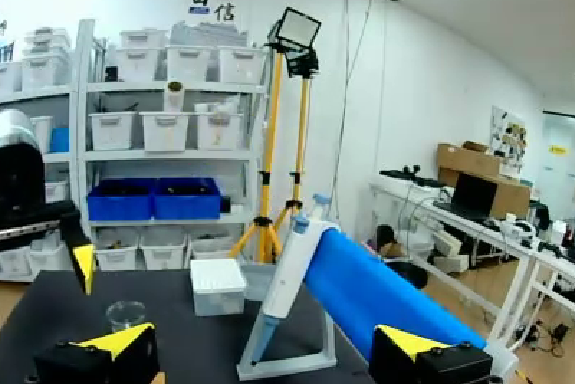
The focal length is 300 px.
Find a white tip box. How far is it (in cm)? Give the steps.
Location: (219, 284)
Edge pixels: (192, 288), (246, 285)
Apparent size = sqrt((246 - 192)**2 + (288 - 285)**2) = 54 px
True size ~ 10.7 cm
Distance from the camera = focal length * true size / apparent size = 300 * 10.7 / 54 = 59.4 cm
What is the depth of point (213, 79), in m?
1.78
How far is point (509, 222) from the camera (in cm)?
138.0
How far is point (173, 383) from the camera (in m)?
0.40
